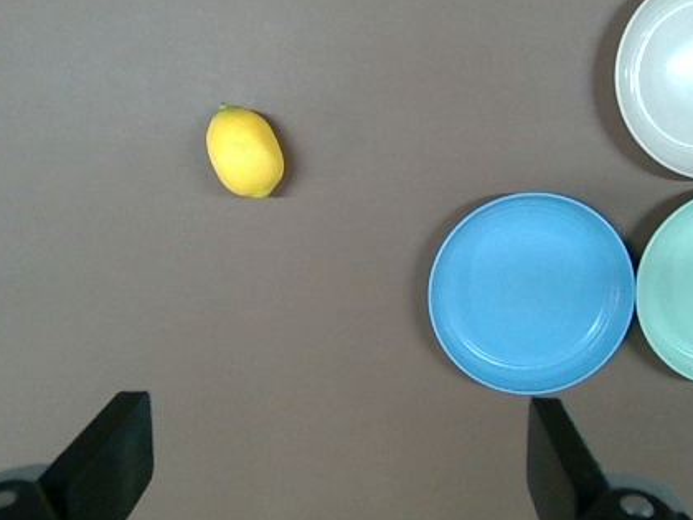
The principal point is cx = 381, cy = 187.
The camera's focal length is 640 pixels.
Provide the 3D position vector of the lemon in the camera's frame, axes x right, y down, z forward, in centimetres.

(-11.6, -2.8, 55.2)

